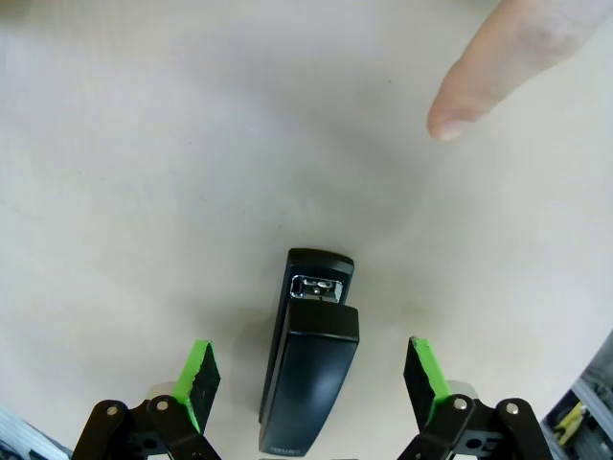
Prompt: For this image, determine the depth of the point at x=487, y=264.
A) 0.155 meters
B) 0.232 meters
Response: A

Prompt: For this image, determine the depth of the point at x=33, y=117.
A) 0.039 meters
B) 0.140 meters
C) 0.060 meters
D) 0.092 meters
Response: B

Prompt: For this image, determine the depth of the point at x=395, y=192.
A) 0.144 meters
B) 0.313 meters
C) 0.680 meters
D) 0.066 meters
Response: A

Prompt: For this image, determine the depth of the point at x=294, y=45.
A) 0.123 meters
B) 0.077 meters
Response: A

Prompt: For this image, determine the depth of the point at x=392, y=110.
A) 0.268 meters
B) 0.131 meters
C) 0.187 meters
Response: B

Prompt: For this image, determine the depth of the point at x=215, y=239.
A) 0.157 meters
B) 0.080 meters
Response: A

